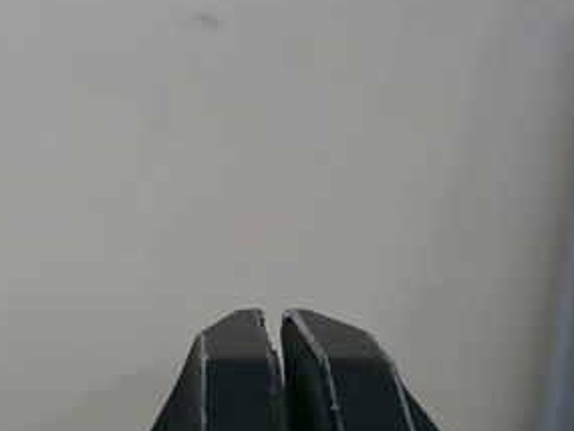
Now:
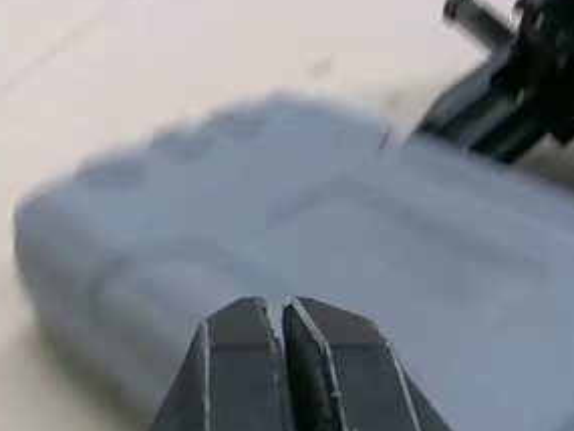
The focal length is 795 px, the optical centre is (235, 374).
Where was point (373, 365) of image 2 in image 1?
on the gripper
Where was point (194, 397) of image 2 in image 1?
on the gripper
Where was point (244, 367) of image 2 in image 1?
on the gripper
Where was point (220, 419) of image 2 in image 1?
on the gripper
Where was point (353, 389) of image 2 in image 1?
on the gripper
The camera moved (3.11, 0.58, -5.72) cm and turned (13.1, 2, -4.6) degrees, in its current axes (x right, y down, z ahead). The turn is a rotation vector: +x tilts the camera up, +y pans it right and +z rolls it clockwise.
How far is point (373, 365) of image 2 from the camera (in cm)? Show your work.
Match in image 1: it moves with the camera, so can't triangulate
Depth by eye ≈ 7.4 cm
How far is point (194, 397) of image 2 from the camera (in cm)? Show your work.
Match in image 1: it moves with the camera, so can't triangulate
Depth by eye ≈ 7.1 cm
